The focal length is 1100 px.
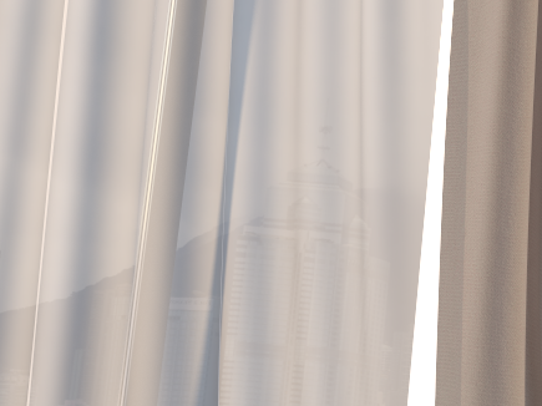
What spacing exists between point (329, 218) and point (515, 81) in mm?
617

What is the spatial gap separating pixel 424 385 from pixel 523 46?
2.95ft

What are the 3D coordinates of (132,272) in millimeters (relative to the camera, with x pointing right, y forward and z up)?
(-277, 2410, -140)

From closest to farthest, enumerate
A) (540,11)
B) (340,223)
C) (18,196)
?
1. (18,196)
2. (340,223)
3. (540,11)

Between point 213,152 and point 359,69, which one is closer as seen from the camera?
point 213,152

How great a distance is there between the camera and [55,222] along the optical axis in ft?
7.97

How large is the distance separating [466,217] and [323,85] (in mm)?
501

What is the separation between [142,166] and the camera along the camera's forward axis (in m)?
2.47

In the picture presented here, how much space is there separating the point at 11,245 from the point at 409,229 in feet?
3.03

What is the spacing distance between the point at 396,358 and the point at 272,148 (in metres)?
0.61

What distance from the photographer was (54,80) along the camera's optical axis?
2324mm

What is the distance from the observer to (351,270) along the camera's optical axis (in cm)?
263

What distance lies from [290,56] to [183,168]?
35cm

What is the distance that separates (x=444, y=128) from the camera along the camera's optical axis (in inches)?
109

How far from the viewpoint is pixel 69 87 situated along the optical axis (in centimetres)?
244

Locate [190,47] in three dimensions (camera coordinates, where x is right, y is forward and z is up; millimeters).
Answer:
(-175, 2503, 344)

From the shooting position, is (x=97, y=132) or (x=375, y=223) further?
(x=375, y=223)

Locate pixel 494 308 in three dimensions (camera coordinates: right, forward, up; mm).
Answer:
(555, 2748, -270)

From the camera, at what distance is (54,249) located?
7.97ft

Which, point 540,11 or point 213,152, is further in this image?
point 540,11

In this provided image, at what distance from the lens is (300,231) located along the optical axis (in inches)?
103

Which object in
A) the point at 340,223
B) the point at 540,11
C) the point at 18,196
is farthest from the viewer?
the point at 540,11

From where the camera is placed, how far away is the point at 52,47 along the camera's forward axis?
2320 mm
